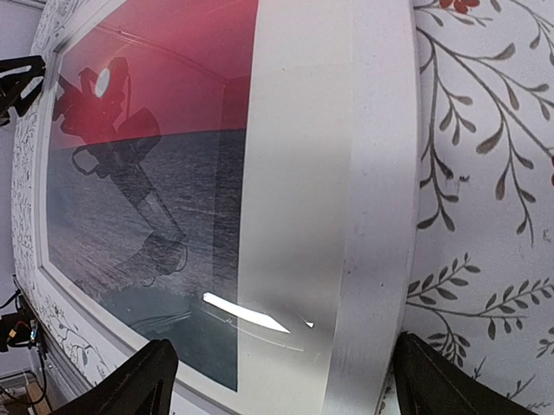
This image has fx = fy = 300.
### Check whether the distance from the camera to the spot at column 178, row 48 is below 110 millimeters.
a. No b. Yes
a

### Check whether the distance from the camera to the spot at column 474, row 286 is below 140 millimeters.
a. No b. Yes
b

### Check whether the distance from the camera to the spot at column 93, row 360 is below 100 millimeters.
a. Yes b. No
b

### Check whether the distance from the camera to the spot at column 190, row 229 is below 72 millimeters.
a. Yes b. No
b

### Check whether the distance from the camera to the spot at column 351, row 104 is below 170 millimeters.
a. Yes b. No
a

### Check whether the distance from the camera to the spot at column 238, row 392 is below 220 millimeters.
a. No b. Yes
b

